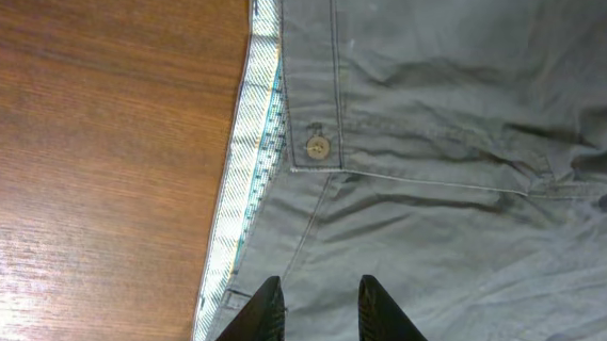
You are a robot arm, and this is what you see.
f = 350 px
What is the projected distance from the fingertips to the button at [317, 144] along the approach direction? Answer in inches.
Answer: 6.2 in.
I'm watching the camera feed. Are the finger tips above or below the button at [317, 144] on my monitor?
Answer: Below.
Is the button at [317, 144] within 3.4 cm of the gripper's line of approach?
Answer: Yes.
